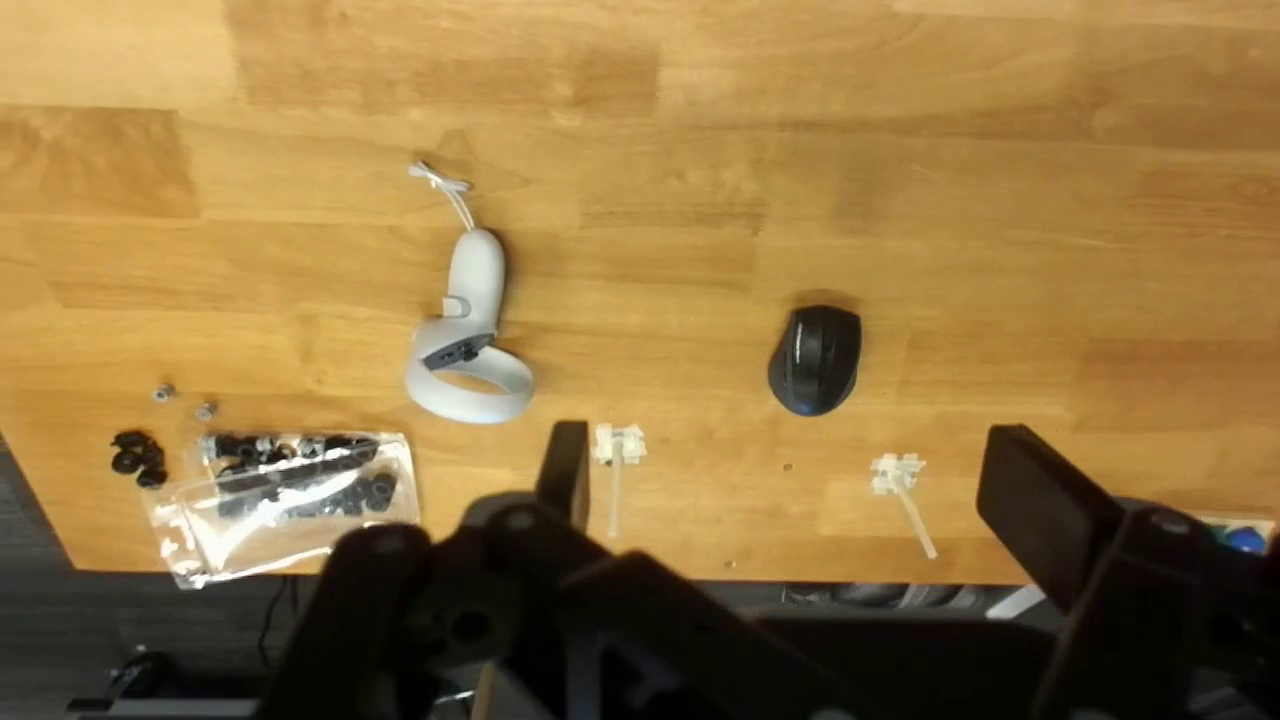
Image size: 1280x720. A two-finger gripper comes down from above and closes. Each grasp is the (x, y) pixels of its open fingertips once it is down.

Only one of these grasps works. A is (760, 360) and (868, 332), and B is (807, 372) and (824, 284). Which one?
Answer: A

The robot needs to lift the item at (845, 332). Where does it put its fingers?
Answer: [[760, 357], [864, 354]]

